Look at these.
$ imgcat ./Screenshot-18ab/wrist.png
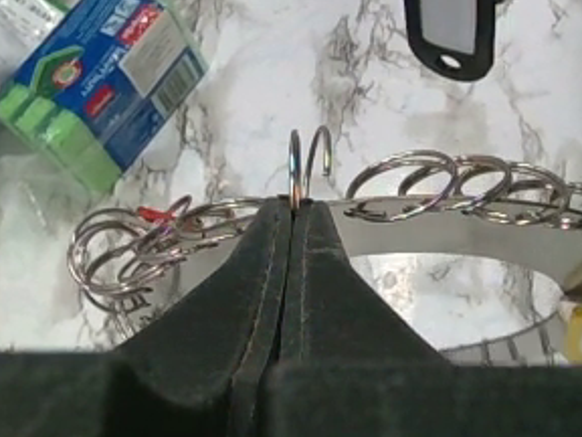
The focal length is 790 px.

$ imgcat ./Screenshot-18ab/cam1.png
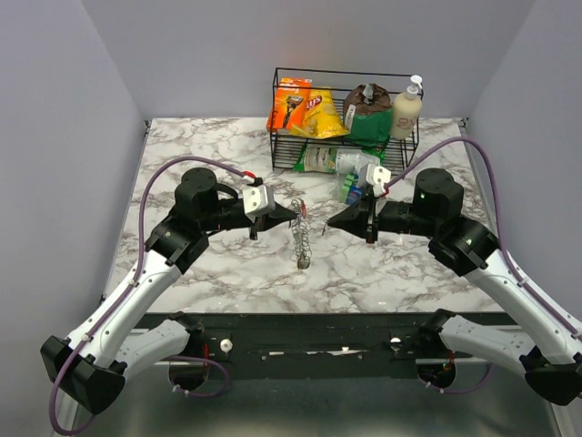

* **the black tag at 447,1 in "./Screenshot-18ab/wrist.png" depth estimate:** 18cm.
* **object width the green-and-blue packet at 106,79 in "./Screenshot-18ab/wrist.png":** 12cm.
